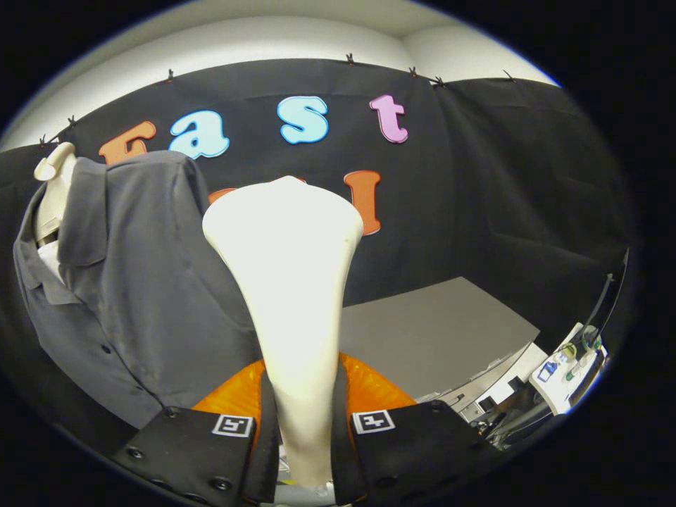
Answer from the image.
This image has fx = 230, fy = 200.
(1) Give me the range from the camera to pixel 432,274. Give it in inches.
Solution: Maybe 51.3in.
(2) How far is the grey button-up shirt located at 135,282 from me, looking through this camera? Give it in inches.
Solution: Depth: 6.9in.
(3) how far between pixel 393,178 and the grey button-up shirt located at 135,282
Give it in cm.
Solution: It comes to 106.1cm.
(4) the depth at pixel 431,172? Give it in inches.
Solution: 42.0in, roughly.
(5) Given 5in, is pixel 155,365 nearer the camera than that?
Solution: no
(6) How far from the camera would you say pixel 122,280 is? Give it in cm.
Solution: That's 16.6cm.
